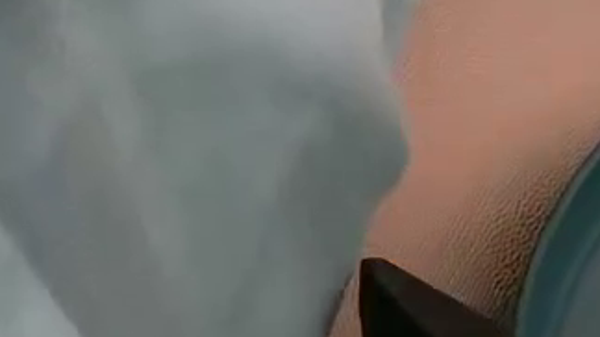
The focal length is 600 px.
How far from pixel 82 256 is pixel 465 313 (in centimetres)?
9.3

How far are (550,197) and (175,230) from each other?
0.103 metres

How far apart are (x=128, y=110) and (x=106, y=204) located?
0.081 ft

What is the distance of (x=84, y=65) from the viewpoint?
149 millimetres

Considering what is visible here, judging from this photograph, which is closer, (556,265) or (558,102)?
(556,265)

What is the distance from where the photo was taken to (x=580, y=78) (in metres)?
0.181

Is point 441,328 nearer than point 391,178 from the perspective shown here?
Yes

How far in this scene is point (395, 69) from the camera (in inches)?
6.97

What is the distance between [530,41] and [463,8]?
22mm

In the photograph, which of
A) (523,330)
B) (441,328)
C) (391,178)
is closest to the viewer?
(441,328)

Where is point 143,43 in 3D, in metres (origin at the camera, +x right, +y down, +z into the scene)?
(-0.041, -0.032, 0.154)

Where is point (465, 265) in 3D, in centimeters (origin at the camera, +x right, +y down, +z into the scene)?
(4.3, 2.6, 16.1)

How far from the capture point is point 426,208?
6.48 inches

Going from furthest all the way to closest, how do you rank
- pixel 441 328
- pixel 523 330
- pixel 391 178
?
1. pixel 391 178
2. pixel 523 330
3. pixel 441 328

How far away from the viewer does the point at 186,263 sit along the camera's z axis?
135mm

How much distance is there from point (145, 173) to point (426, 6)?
0.328ft

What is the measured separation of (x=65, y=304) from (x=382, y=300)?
0.086 metres

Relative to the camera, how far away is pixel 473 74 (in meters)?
0.179

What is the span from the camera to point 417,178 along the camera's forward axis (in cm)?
16.7

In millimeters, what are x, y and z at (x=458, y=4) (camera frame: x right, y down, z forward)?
(48, -50, 186)

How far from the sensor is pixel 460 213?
16.5 centimetres

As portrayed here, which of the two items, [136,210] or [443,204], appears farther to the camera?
[443,204]

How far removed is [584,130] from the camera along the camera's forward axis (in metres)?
0.176
